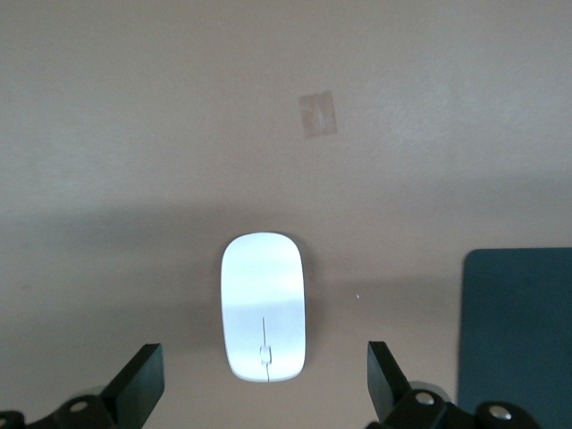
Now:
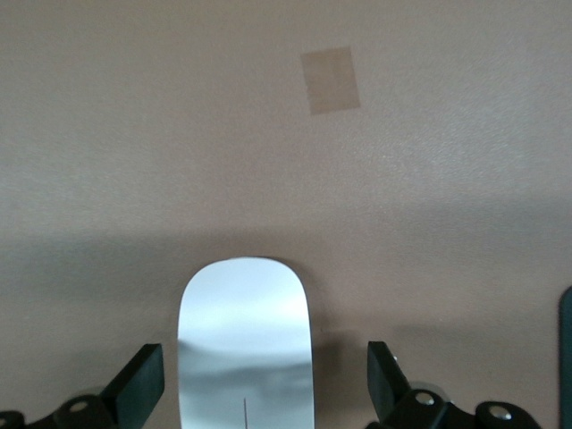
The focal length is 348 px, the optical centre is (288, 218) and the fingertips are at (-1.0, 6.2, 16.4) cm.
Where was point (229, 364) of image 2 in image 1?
[253, 300]
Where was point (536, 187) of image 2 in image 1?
[452, 184]
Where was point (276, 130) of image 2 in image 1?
[281, 148]
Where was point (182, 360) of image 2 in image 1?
[224, 302]
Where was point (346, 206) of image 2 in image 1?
[327, 197]
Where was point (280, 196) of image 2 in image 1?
[284, 191]
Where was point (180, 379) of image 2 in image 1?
[224, 313]
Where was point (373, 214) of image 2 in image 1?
[345, 204]
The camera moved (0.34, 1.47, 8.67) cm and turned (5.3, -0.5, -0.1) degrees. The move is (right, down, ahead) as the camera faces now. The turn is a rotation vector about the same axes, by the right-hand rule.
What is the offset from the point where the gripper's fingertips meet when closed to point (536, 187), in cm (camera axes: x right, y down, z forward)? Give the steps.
Same point in image 1: (452, 184)
Lens distortion: small
Corrected for the turn = (452, 184) rotated by (-5.3, 0.5, 0.1) degrees = (455, 217)
Parallax in x = 455 - 536 = -81 px
Pixels from centre = 455 - 288 = 167 px
Depth = (focal length * move right - pixels from centre * move ahead) / parallax = (348 * 0.34 - 167 * 8.67) / (-81) = (118.32 - 1447.89) / (-81) = -1329.57 / (-81) = 16.4 cm
Right of the camera = (x - centre x) * depth / focal length = (536 - 288) * 16.4 / 348 = 11.7 cm
Down from the camera = (y - centre y) * depth / focal length = (187 - 218) * 16.4 / 348 = -1.5 cm
From the fingertips = (right, down, depth) - fingertips = (11.7, -1.5, 16.4) - (-1.0, 6.2, 16.4) = (12.7, -7.7, 0.0) cm
Between the fingers? no
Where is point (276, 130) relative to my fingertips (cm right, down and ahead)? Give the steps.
Same point in image 1: (281, 148)
Lens distortion: small
Corrected for the turn = (281, 148) rotated by (-5.3, 0.5, 0.1) degrees = (284, 181)
Parallax in y = 181 - 130 = 51 px
Pixels from centre = 181 - 218 = -37 px
Depth = (focal length * move down - pixels from centre * move ahead) / parallax = (348 * 1.47 - (-37) * 8.67) / 51 = (511.56 - (-320.79)) / 51 = 832.35 / 51 = 16.3 cm
Right of the camera = (x - centre x) * depth / focal length = (276 - 288) * 16.3 / 348 = -0.6 cm
Down from the camera = (y - centre y) * depth / focal length = (130 - 218) * 16.3 / 348 = -4.1 cm
From the fingertips = (right, down, depth) - fingertips = (-0.6, -4.1, 16.3) - (-1.0, 6.2, 16.4) = (0.4, -10.3, -0.1) cm
Between the fingers? no
